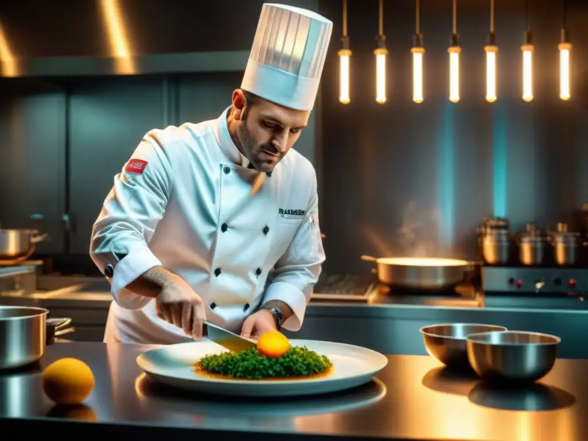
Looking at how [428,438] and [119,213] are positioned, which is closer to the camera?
[428,438]

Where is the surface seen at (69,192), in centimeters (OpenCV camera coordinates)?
(-119, -15, 374)

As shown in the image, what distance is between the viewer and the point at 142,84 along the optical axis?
3.68 metres

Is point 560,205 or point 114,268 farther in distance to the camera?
point 560,205

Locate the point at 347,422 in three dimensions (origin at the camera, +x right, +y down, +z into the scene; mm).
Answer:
(83, 311, 1086)

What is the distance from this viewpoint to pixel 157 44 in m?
3.43

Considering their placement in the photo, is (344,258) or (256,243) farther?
(344,258)

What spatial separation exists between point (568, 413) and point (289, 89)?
1010mm

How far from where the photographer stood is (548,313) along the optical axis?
9.54 ft

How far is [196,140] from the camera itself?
203cm

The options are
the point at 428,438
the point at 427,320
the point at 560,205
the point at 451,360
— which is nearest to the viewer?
the point at 428,438

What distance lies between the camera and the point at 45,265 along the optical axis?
3717 mm

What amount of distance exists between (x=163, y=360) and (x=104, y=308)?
74.1 inches

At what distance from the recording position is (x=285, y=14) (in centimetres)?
183

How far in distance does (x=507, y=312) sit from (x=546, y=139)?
111 centimetres

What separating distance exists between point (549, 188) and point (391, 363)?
237cm

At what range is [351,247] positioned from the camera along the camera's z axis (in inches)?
150

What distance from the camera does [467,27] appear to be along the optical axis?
367 centimetres

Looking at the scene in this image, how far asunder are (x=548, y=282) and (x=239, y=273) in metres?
1.70

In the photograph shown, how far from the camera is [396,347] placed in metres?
2.98

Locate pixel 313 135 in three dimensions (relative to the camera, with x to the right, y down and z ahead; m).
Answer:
(0.09, -0.41, 3.36)

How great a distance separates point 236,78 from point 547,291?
5.82 feet

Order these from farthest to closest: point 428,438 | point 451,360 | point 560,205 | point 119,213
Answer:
point 560,205, point 119,213, point 451,360, point 428,438
